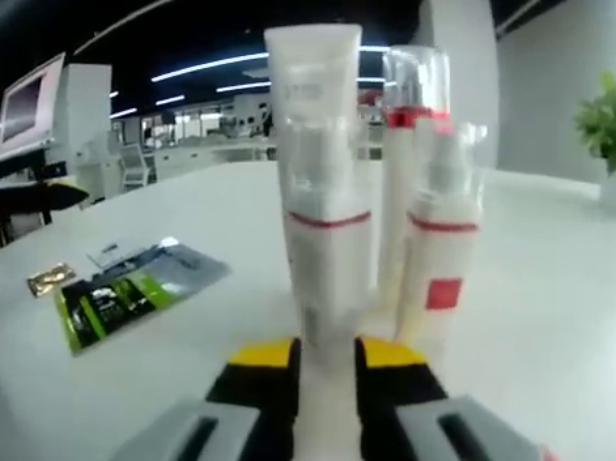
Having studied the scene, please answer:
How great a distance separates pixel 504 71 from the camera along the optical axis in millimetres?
2355

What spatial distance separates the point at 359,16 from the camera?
2800 millimetres

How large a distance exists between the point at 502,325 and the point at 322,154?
162 mm

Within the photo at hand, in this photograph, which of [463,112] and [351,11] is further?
[351,11]

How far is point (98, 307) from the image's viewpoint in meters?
0.167

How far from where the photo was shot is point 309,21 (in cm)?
299.8

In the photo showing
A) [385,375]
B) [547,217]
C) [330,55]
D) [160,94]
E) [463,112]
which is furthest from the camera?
[160,94]

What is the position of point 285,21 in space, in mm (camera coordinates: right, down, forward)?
(-352, -2875, 2980)

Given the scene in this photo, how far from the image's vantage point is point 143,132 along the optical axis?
180.17 inches

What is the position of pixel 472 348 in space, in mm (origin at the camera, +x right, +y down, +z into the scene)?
(96, 71, 130)

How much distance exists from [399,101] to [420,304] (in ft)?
0.365

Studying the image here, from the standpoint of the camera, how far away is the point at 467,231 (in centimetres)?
9.1

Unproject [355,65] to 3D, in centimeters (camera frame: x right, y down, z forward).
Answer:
(2.7, -9.8, 14.1)

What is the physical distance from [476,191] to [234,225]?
31.0cm

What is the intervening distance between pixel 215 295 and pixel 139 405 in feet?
0.360

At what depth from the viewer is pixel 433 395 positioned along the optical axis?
0.065 m

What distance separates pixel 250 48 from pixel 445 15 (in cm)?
312.3

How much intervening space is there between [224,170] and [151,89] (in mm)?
5164

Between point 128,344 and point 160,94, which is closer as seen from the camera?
point 128,344

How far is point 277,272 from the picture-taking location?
0.771 feet

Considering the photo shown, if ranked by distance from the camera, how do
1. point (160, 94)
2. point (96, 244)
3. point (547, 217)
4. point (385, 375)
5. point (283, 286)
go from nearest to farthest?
point (385, 375)
point (283, 286)
point (96, 244)
point (547, 217)
point (160, 94)

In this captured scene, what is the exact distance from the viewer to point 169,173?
2644mm

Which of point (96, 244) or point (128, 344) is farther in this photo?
point (96, 244)
